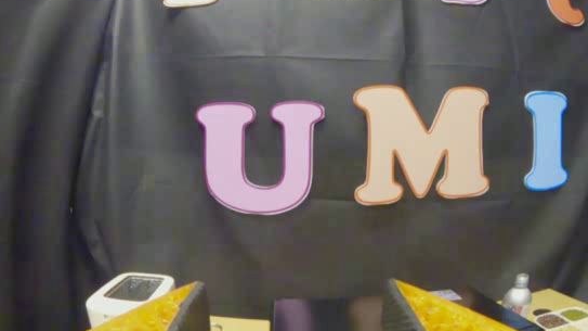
the point at <291, 52> depth (from camera)	0.835 m.
viewer distance to the point at <262, 192>	0.828 m.
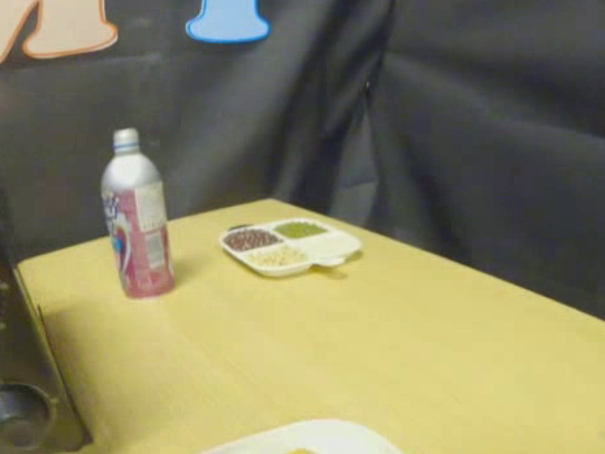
the point at <596, 435> depth (from camera)	0.207 m.
viewer distance to the point at <0, 99>	0.499 m.
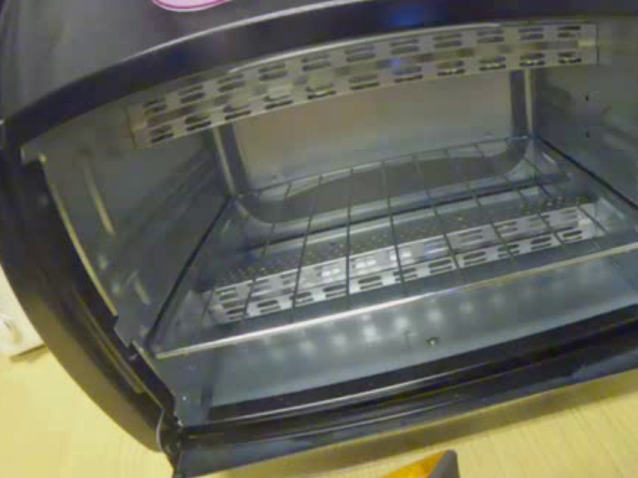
the point at <289, 446> depth (from camera)	0.192 m.
viewer distance to the point at <276, 396>	0.205 m.
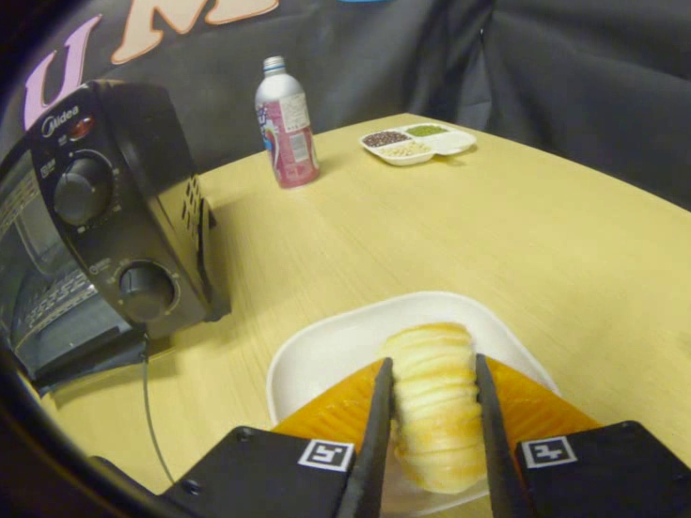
the point at <422, 191> depth (from camera)	0.301 m.
viewer distance to the point at <612, 138>	0.409 m.
